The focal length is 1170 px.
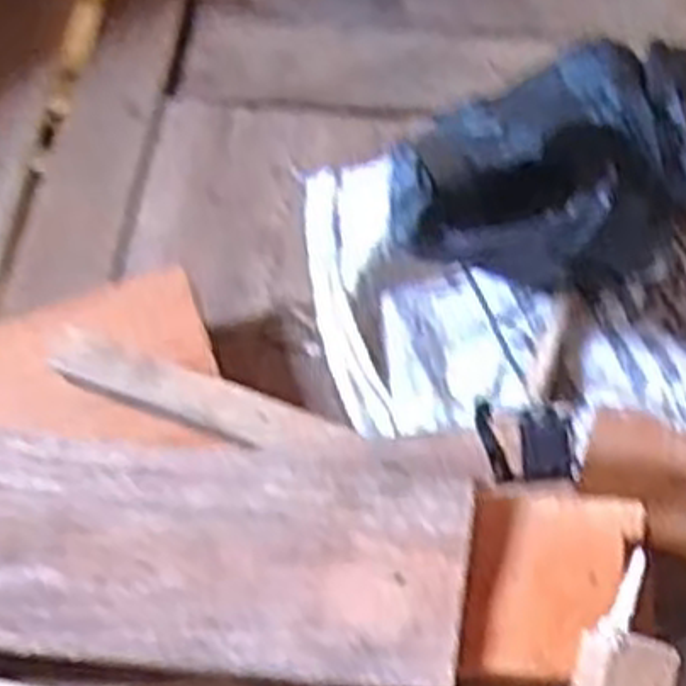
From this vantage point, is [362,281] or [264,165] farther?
[264,165]

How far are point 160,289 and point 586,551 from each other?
0.393m

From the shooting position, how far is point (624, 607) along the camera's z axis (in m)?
0.636

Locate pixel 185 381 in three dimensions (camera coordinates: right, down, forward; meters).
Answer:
(-0.106, 0.027, 0.830)

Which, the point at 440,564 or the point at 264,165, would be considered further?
the point at 264,165

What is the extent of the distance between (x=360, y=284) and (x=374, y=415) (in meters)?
0.110

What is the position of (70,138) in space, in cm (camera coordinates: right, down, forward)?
(-23.7, -17.9, 109.5)

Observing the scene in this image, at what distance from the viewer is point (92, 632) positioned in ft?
2.330

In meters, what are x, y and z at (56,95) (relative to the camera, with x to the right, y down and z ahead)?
(-0.255, -0.222, 1.126)

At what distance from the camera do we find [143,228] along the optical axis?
3.422 feet

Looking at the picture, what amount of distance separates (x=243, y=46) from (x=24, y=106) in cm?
20.5

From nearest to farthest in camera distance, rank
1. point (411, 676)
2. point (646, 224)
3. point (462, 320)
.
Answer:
point (411, 676)
point (646, 224)
point (462, 320)

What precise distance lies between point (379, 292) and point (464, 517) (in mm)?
285

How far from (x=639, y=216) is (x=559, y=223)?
0.075 meters

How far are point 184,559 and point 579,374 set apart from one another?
359 millimetres

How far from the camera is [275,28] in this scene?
1138 mm

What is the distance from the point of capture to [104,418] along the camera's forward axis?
898 millimetres

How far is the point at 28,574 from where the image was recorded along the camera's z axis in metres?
0.734

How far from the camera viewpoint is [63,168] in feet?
3.543

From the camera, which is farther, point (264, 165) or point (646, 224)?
point (264, 165)

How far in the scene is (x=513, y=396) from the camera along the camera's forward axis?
91.6cm

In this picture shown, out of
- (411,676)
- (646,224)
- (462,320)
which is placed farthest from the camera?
(462,320)

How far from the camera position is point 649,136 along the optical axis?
2.783 feet
